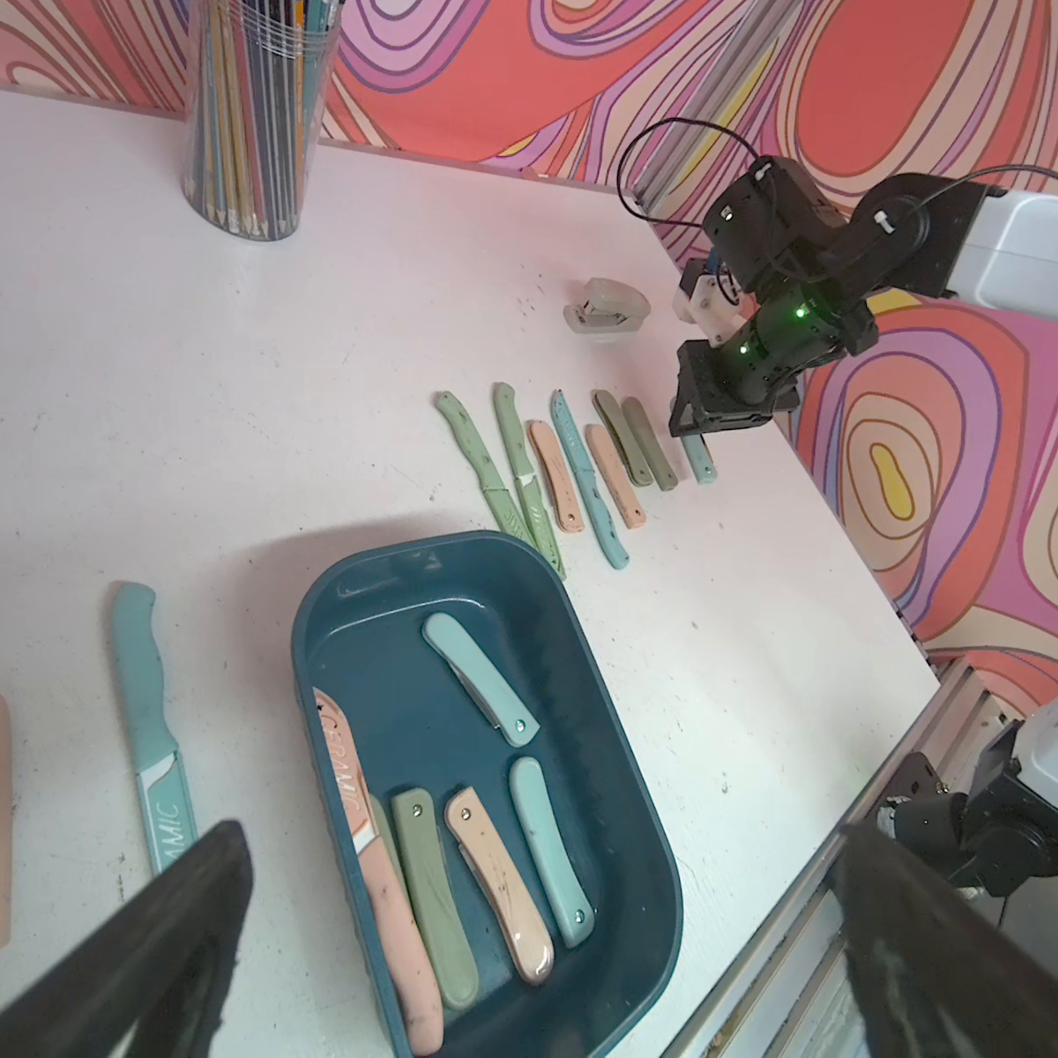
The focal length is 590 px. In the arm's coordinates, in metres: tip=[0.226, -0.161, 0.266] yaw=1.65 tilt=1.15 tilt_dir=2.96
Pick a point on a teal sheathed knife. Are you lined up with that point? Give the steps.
Teal sheathed knife: at (160, 780)
Spot straight below the gripper: (268, 922)
Offset right in the image ≈ -0.060 m
Offset up in the image ≈ 0.051 m
Image right, in the arm's axes = (cos(yaw), sin(yaw)) = (cos(1.65), sin(1.65)) = (-0.079, 0.997)
Image up, in the arm's axes = (-sin(yaw), cos(yaw)) = (-0.997, -0.079)
Move = offset right × image right + offset up × image up = -0.060 × (-0.079, 0.997) + 0.051 × (-0.997, -0.079) = (-0.046, -0.064) m
Target = tip + move = (0.226, -0.161) + (-0.046, -0.064) = (0.180, -0.225) m
Distance to move = √((-0.046)² + (-0.064)²) = 0.079 m
Lined up (within 0.02 m)? 0.079 ≥ 0.02, so no
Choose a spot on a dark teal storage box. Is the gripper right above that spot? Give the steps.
Dark teal storage box: at (425, 736)
Spot straight below the gripper: (268, 922)
Offset right in the image ≈ 0.064 m
Offset up in the image ≈ 0.085 m
Image right, in the arm's axes = (cos(yaw), sin(yaw)) = (cos(1.65), sin(1.65)) = (-0.079, 0.997)
Image up, in the arm's axes = (-sin(yaw), cos(yaw)) = (-0.997, -0.079)
Move = offset right × image right + offset up × image up = 0.064 × (-0.079, 0.997) + 0.085 × (-0.997, -0.079) = (-0.090, 0.057) m
Target = tip + move = (0.226, -0.161) + (-0.090, 0.057) = (0.136, -0.104) m
Distance to move = √((-0.090)² + 0.057²) = 0.107 m
Lined up (within 0.02 m)? 0.107 ≥ 0.02, so no
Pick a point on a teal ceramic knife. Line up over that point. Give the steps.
Teal ceramic knife: at (577, 457)
Spot straight below the gripper: (268, 922)
Offset right in the image ≈ 0.174 m
Offset up in the image ≈ 0.321 m
Image right, in the arm's axes = (cos(yaw), sin(yaw)) = (cos(1.65), sin(1.65)) = (-0.079, 0.997)
Image up, in the arm's axes = (-sin(yaw), cos(yaw)) = (-0.997, -0.079)
Move = offset right × image right + offset up × image up = 0.174 × (-0.079, 0.997) + 0.321 × (-0.997, -0.079) = (-0.334, 0.148) m
Target = tip + move = (0.226, -0.161) + (-0.334, 0.148) = (-0.108, -0.013) m
Distance to move = √((-0.334)² + 0.148²) = 0.365 m
Lined up before moving (within 0.02 m)? 0.365 ≥ 0.02, so no
